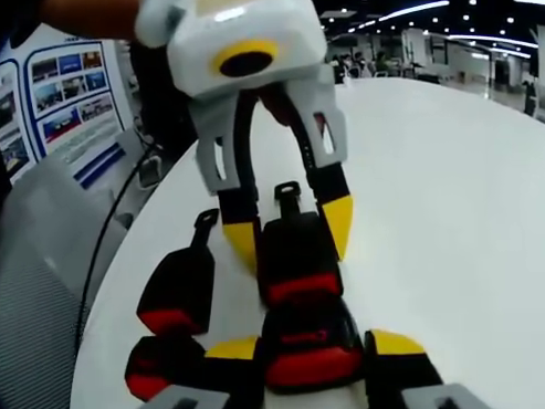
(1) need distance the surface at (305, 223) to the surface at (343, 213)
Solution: 3.1 centimeters
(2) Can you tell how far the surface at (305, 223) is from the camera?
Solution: 16.5 centimeters
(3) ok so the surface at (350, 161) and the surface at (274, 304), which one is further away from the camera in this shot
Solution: The surface at (350, 161)
